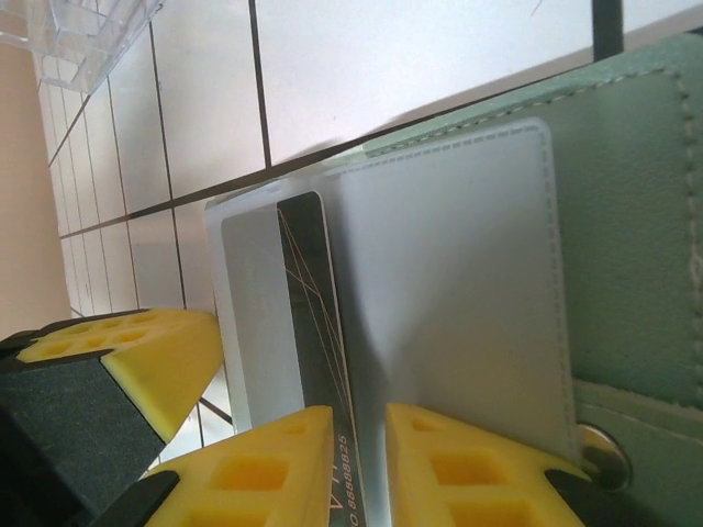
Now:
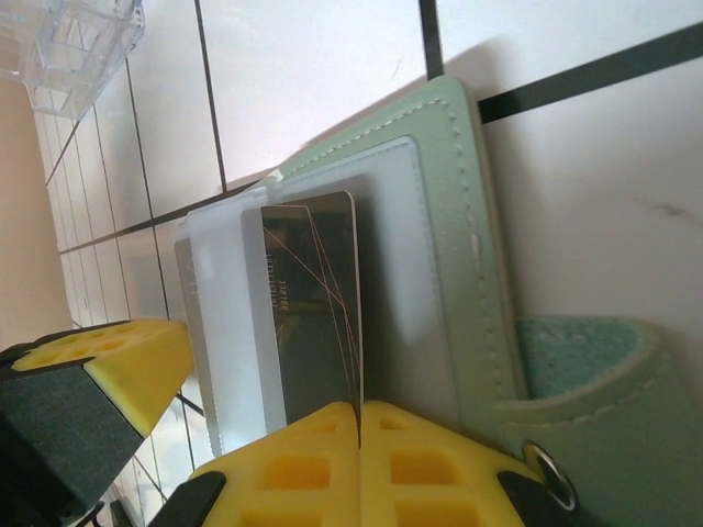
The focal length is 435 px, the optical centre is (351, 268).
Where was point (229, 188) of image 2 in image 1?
[274, 163]
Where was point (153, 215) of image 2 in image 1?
[173, 196]
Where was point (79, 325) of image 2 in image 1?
[80, 314]
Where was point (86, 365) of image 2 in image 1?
[103, 358]
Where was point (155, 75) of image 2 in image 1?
[185, 40]
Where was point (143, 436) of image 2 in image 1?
[165, 441]
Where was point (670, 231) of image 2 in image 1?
out of view
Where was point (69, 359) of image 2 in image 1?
[83, 351]
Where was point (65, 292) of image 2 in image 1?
[64, 278]
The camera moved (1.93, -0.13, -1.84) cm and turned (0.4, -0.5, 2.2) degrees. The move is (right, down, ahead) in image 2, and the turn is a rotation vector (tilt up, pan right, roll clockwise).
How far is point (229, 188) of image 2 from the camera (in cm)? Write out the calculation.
Same point in image 1: (274, 163)
Lens distortion: small
With the camera's turn undone = (274, 163) rotated by (-0.4, 0.5, -2.2) degrees = (274, 169)
Disparity in x = 274 − 229 = 45 px
Pixels from centre = 274 − 351 = -77 px
Depth = (focal length × move right − pixels from centre × move ahead) / disparity = (435 × 1.93 − (-77) × (-1.84)) / 45 = (839.55 − 141.68) / 45 = 697.87 / 45 = 15.5 cm
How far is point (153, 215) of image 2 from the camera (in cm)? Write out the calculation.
Same point in image 1: (173, 196)
Lens distortion: small
With the camera's turn undone = (173, 196) rotated by (-0.4, 0.5, -2.2) degrees = (175, 206)
Disparity in x = 175 − 153 = 22 px
Pixels from centre = 175 − 351 = -176 px
Depth = (focal length × move right − pixels from centre × move ahead) / disparity = (435 × 1.93 − (-176) × (-1.84)) / 22 = (839.55 − 323.84) / 22 = 515.71 / 22 = 23.4 cm
